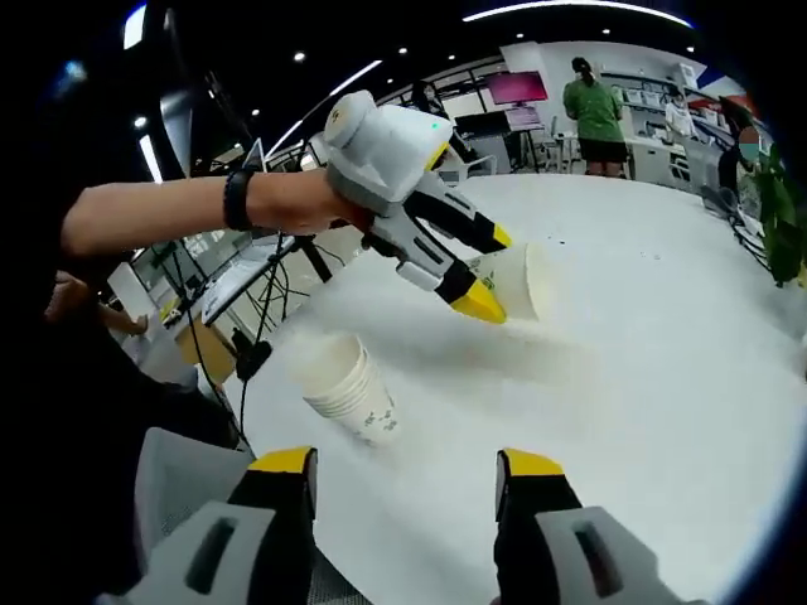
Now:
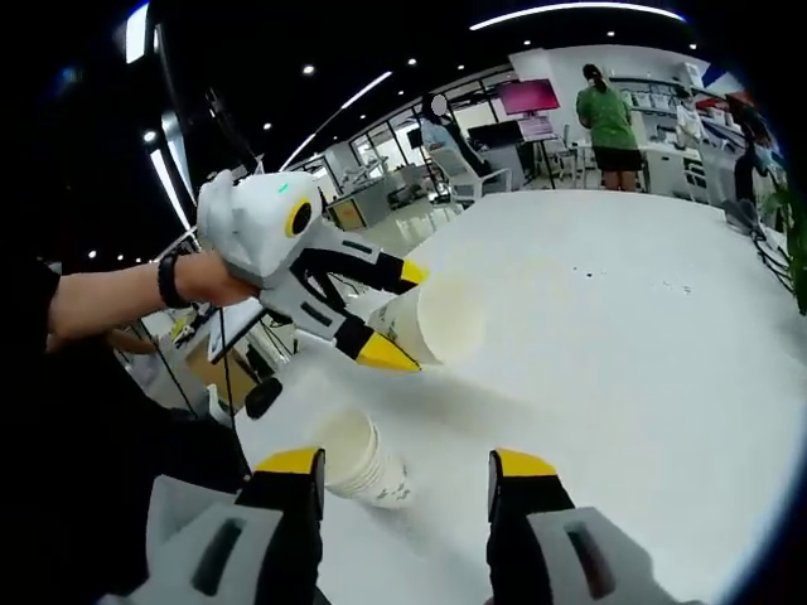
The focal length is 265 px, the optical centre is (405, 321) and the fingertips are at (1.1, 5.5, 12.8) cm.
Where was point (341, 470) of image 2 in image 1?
[326, 387]
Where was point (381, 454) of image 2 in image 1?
[369, 371]
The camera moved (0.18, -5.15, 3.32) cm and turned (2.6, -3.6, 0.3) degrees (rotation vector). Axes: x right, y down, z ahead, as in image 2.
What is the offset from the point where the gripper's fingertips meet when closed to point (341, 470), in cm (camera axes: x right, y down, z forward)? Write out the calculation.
Match in image 1: (326, 387)
Lens distortion: too large to triangulate
Depth by eye ≈ 17.2 cm
Right of the camera ≈ -4.8 cm
Down from the camera ≈ 11.2 cm
Offset = (right, down, depth) - fingertips = (-4.8, 11.2, 17.2) - (1.1, 5.5, 12.8) = (-5.9, 5.7, 4.4) cm
Between the fingers? no
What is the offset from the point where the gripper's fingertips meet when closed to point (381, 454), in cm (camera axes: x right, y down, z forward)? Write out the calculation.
Match in image 1: (369, 371)
Lens distortion: too large to triangulate
Depth by eye ≈ 19.0 cm
Right of the camera ≈ -1.9 cm
Down from the camera ≈ 10.5 cm
Offset = (right, down, depth) - fingertips = (-1.9, 10.5, 19.0) - (1.1, 5.5, 12.8) = (-3.0, 5.0, 6.2) cm
Between the fingers? no
